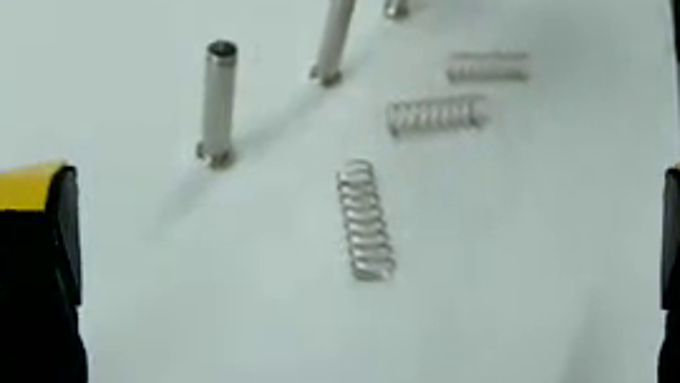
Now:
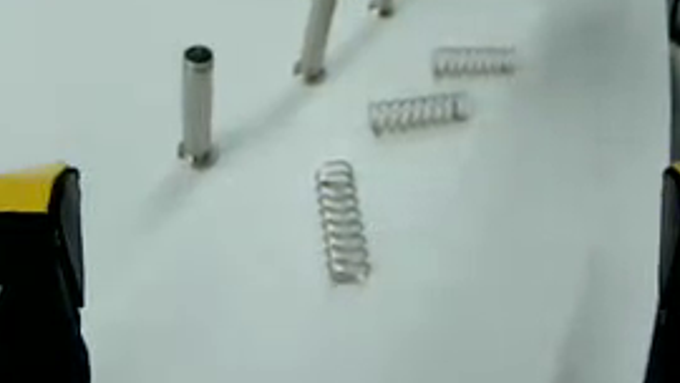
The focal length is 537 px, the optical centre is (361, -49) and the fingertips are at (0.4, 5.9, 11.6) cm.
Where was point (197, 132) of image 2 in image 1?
[218, 131]
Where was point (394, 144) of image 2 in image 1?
[412, 146]
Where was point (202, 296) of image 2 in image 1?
[222, 293]
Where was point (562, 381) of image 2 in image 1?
out of view
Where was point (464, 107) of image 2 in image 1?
[481, 110]
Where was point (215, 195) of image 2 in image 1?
[234, 194]
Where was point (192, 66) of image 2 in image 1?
[216, 61]
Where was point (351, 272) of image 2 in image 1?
[374, 269]
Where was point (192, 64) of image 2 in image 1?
[216, 58]
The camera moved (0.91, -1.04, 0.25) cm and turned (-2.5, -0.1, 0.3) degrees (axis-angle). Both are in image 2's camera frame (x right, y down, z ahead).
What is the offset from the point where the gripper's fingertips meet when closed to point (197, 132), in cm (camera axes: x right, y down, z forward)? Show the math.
Match in image 1: (218, 131)
Lens distortion: too large to triangulate
Depth by eye ≈ 19.6 cm
Right of the camera ≈ -6.5 cm
Down from the camera ≈ 7.1 cm
From the fingertips = (right, down, depth) − fingertips = (-6.5, 7.1, 19.6) − (0.4, 5.9, 11.6) = (-6.9, 1.2, 8.0) cm
Is that point where the fingertips would close? no
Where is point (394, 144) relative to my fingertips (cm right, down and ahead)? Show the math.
Match in image 1: (412, 146)
Lens distortion: small
Corrected for the turn = (412, 146) rotated by (2.5, 0.1, -0.3) degrees = (413, 120)
Parallax in y = 120 − 144 = -24 px
Pixels from centre = 120 − (-49) = 169 px
Depth = (focal length × move down − pixels from centre × move ahead) / parallax = (537 × (-1.04) − 169 × 0.25) / (-24) = (-558.48 − 42.25) / (-24) = -600.73 / (-24) = 25.0 cm
Right of the camera ≈ 1.6 cm
Down from the camera ≈ 9.4 cm
From the fingertips = (right, down, depth) − fingertips = (1.6, 9.4, 25.0) − (0.4, 5.9, 11.6) = (1.2, 3.5, 13.4) cm
Is that point where the fingertips would close? no
